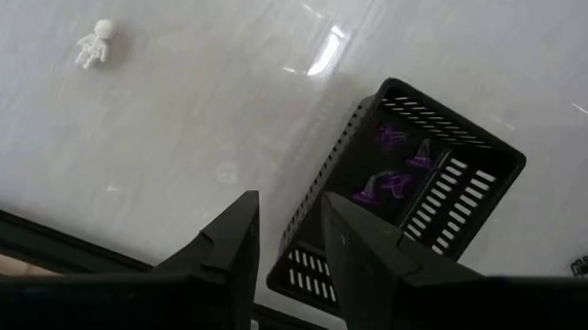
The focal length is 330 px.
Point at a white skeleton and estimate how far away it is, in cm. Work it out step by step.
Position in the image: (93, 44)
Endpoints: (86, 68), (101, 20)
Size in pixels = √((101 - 86)² + (68 - 20)²) = 50 px
Real size ≈ 3.3 cm
Depth = focal length × real size / size in pixels = 330 × 3.3 / 50 = 21.8 cm
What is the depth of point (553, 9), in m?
0.241
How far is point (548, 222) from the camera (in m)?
0.287
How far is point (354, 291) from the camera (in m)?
0.078
